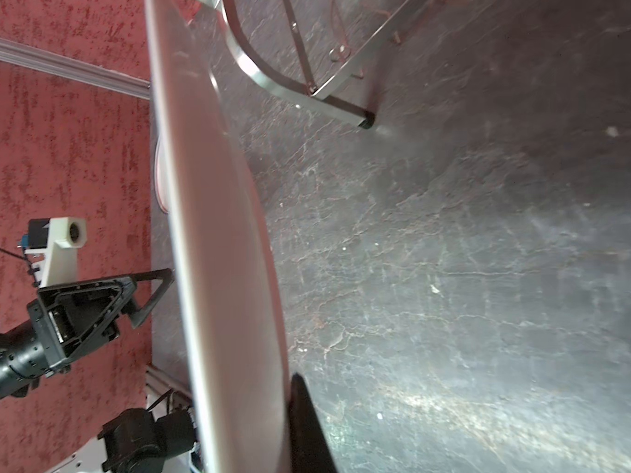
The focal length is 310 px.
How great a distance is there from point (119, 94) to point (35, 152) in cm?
26.5

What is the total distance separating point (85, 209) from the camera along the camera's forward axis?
707mm

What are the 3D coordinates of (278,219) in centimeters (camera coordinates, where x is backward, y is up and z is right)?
(-41.1, 2.2, -5.2)

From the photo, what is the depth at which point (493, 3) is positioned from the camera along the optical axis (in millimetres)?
243

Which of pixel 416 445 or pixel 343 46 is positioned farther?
pixel 343 46

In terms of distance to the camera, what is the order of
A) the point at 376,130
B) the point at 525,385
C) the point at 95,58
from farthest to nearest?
1. the point at 95,58
2. the point at 376,130
3. the point at 525,385

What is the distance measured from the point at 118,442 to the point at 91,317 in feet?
0.966

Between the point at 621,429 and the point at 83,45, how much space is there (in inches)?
39.65

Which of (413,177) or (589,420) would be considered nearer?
(589,420)

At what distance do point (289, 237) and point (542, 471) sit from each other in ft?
0.917

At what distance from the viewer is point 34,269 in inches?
11.43

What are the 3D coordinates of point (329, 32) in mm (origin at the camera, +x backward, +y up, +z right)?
(-350, 217, 14)

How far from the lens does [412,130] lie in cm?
28.5

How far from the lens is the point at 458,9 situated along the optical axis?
0.848ft

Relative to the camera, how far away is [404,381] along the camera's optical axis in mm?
292

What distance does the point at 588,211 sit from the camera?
212 mm

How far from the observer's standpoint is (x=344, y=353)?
0.337 m

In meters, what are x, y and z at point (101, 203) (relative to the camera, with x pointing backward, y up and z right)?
(-0.737, 0.081, -0.562)

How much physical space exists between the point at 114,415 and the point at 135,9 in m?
0.877

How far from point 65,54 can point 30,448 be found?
33.53 inches

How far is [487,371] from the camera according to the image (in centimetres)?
24.9

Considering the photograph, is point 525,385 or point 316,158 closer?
point 525,385

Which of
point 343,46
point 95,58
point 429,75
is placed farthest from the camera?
point 95,58
